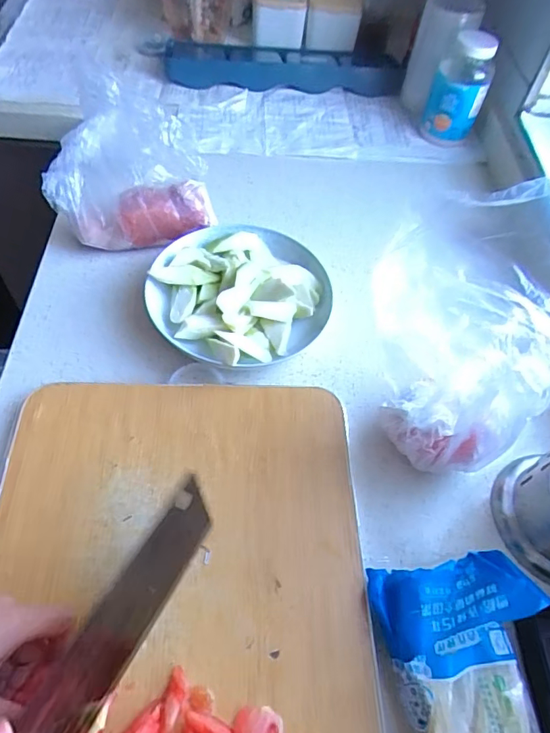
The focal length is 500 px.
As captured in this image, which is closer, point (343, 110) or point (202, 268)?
point (202, 268)

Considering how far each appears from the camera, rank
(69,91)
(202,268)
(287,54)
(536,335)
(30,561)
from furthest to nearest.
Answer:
(287,54), (69,91), (202,268), (30,561), (536,335)

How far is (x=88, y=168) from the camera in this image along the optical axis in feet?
1.867

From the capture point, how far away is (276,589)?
390 millimetres

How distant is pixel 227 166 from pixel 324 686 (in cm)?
63.4

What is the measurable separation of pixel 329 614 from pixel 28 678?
21.1 cm

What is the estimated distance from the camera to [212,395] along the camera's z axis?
0.478 metres

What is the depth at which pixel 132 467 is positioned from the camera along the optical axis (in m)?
0.437

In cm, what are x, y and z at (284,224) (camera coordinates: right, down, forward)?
(1.2, -17.9, 63.4)

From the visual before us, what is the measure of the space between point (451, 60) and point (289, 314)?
1.678 ft

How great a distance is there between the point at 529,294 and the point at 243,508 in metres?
0.271

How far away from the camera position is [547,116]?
2.364 feet

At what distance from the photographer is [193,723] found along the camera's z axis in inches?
12.94

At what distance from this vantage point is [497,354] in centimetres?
32.4

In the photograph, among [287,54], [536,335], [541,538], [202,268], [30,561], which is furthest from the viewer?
[287,54]

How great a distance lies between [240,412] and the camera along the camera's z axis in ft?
1.533

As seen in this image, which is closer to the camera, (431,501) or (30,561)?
(30,561)

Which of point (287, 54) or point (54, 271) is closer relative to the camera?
point (54, 271)

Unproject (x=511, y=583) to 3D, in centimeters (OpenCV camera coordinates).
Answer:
(16.8, 15.4, 35.7)

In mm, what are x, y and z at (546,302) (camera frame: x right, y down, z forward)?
(165, -39, 307)

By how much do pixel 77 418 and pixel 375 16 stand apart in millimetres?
945

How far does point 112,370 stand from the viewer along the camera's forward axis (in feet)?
1.660

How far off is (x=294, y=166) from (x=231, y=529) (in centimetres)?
54.3
